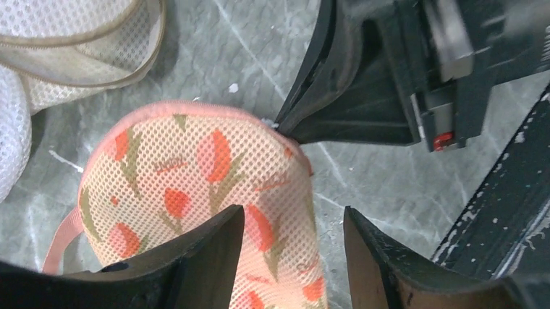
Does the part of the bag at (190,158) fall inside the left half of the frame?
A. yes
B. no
A
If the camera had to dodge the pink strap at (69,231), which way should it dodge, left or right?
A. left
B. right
B
